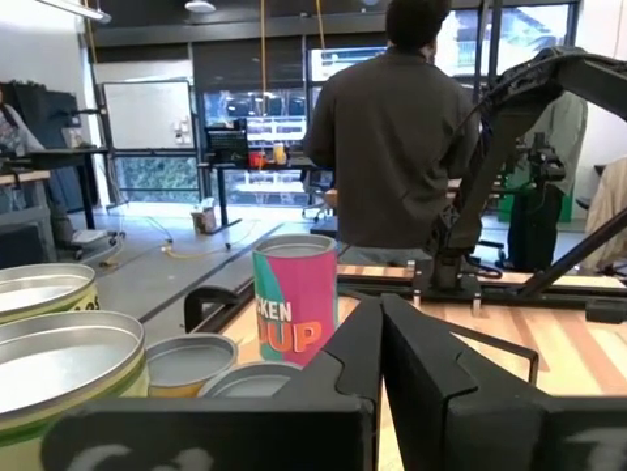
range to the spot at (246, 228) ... 186.7in
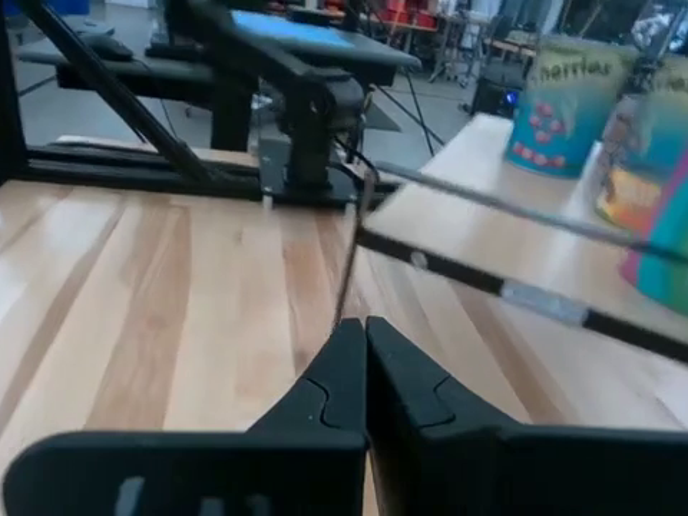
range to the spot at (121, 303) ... 15.0in
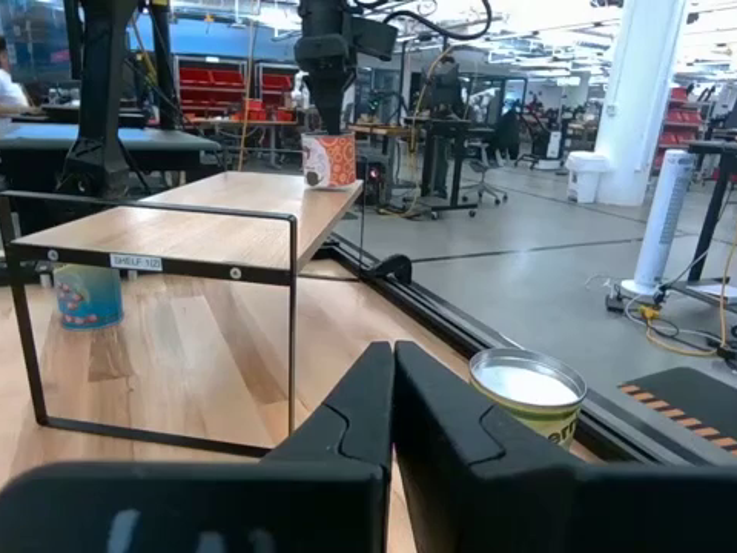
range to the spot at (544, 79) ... 182.5in
